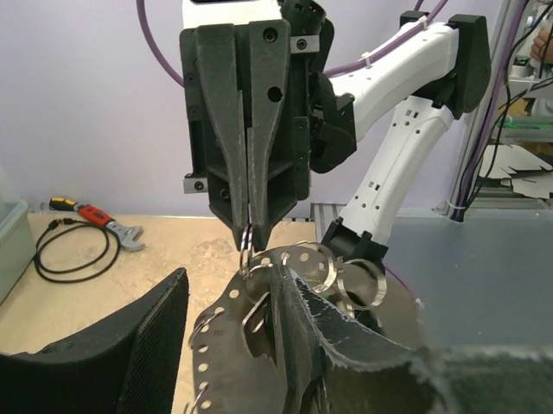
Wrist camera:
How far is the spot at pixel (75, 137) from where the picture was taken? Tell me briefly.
Depth: 31.1 inches.

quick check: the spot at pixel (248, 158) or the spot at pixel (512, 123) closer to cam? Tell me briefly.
It looks like the spot at pixel (248, 158) is nearer.

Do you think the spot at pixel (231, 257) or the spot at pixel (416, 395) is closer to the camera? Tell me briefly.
The spot at pixel (416, 395) is closer to the camera.

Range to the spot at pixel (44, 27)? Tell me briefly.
Roughly 26.3 inches.

